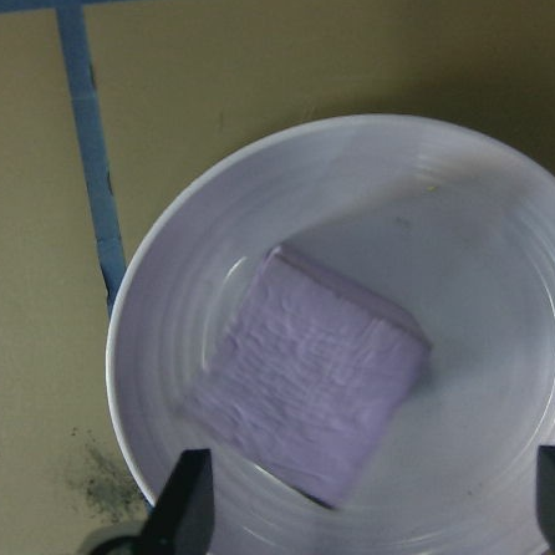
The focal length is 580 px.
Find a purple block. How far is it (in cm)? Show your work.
Location: (315, 365)
Opposite edges: (257, 464), (359, 285)
Size in the image = √((359 - 257)² + (464 - 285)²) = 206 px
Physical size ≈ 9.1 cm
Depth = focal length · physical size / size in the image = 580 · 9.1 / 206 = 25.6 cm
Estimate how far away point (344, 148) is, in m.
0.205
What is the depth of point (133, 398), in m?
0.224
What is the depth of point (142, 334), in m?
0.219
